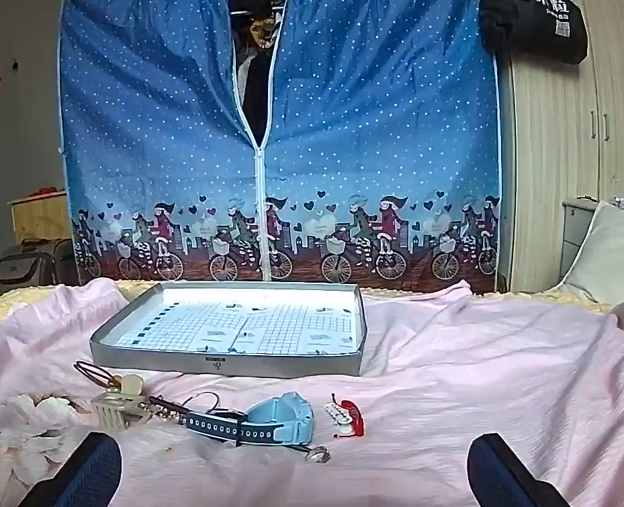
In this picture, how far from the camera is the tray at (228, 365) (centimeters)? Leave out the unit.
45.0
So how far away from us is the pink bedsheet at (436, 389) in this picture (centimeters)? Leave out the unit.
41.0
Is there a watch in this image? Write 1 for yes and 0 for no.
1
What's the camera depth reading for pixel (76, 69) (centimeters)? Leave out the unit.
126.8
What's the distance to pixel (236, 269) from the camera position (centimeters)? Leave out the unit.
133.3
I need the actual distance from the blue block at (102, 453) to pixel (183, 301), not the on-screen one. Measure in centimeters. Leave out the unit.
No blue block visible
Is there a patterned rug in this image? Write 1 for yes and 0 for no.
0
